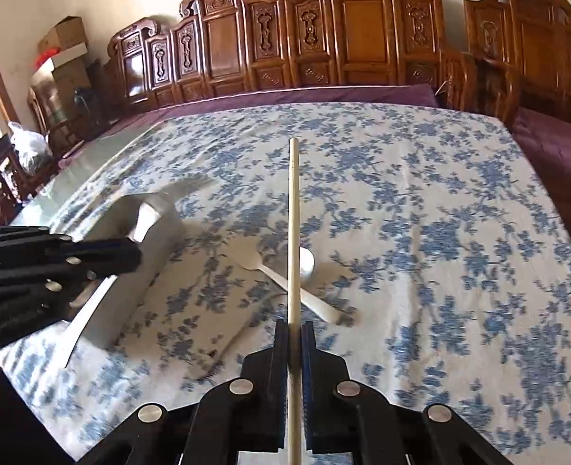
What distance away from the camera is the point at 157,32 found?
1.33 meters

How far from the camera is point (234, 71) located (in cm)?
132.8

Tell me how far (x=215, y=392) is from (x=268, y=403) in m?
0.01

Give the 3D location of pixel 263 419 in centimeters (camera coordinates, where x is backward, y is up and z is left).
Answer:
(-6.6, -4.9, 0.6)

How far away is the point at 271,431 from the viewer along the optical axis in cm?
6.3

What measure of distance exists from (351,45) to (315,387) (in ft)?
4.45

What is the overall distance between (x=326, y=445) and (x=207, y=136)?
0.67 m

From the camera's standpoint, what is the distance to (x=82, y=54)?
143.9 centimetres

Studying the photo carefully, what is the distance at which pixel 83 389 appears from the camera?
223 mm

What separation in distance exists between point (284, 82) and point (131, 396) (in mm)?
1377

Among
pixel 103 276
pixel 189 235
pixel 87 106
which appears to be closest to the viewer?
pixel 103 276

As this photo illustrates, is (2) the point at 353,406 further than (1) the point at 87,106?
No

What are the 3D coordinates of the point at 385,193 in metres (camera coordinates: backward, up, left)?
(-0.365, 0.052, -0.130)

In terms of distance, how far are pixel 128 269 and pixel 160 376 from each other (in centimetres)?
12.7

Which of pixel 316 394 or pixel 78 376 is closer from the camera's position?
pixel 316 394

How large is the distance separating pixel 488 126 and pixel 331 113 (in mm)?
356

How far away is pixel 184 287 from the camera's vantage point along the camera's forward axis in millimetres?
307

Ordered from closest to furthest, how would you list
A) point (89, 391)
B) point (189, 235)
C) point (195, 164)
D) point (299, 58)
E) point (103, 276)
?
point (103, 276) < point (89, 391) < point (189, 235) < point (195, 164) < point (299, 58)

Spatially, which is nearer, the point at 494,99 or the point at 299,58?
the point at 494,99

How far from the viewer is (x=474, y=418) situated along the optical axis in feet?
0.50

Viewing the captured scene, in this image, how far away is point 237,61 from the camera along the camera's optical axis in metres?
1.29

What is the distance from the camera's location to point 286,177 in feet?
1.42

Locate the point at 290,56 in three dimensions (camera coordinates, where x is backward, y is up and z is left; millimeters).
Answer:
(-1198, 828, -15)
